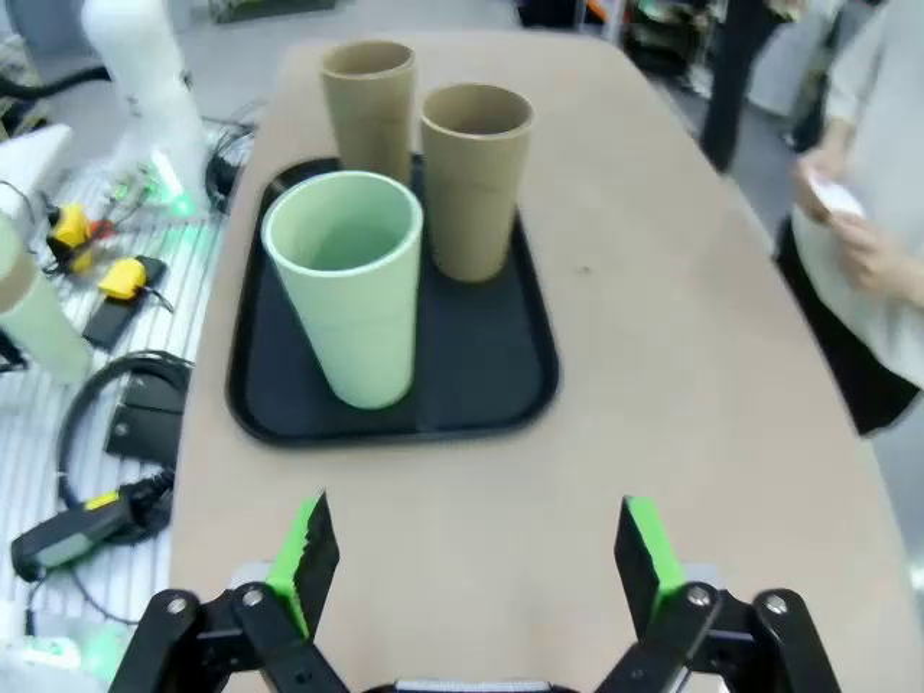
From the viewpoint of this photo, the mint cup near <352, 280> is 25.8 cm away.
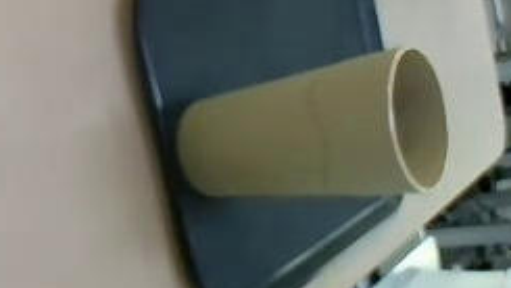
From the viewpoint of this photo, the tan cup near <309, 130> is 42.2 cm away.
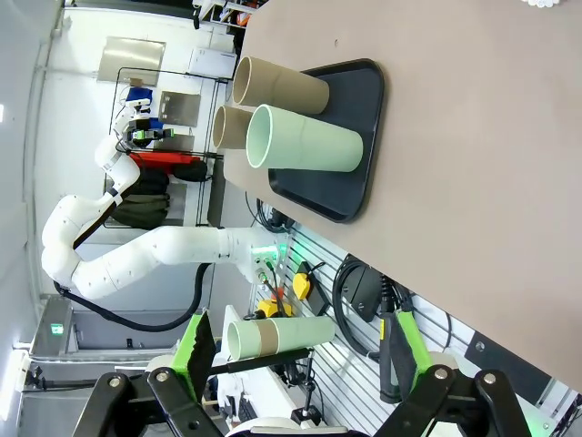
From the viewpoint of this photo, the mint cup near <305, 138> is 42.2 cm away.
